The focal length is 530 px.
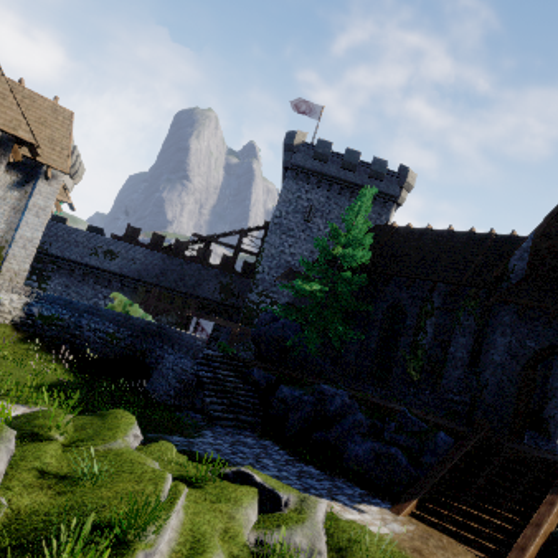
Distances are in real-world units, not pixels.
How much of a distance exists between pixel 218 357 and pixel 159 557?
15.7 metres

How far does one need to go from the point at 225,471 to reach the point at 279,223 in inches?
1375

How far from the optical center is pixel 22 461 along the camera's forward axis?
865 centimetres

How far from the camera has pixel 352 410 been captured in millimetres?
17856

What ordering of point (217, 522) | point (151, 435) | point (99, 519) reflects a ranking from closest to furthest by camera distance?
point (99, 519) → point (217, 522) → point (151, 435)

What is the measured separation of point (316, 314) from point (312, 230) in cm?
2094

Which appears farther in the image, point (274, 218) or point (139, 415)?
point (274, 218)

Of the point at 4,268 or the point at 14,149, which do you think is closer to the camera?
the point at 14,149

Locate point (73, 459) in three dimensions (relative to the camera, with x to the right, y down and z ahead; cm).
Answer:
(-314, 287, 919)

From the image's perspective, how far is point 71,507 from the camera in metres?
7.83

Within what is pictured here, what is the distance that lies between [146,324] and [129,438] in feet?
43.8

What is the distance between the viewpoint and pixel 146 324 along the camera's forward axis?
2346 cm

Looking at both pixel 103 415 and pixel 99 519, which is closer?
pixel 99 519

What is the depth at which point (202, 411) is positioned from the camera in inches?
769

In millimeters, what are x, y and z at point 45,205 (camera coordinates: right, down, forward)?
(-10008, -3280, 25786)

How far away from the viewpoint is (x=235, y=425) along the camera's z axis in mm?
18810

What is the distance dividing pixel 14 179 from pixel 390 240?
57.8 feet

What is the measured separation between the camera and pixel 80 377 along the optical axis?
2118cm

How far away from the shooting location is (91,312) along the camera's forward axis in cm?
2400

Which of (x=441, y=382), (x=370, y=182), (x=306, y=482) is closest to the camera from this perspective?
(x=306, y=482)

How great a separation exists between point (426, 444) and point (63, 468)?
10.2m

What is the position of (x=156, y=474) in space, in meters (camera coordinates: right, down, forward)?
(-1.86, 3.12, 8.99)

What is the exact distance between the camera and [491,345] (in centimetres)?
1873
